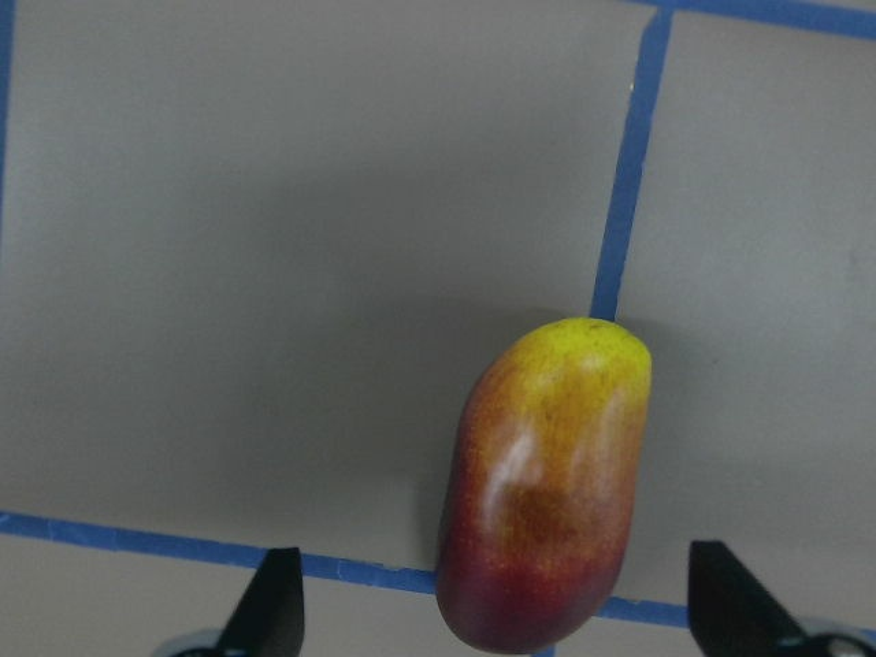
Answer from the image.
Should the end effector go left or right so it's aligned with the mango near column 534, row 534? right
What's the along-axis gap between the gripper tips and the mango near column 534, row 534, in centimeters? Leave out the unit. 3
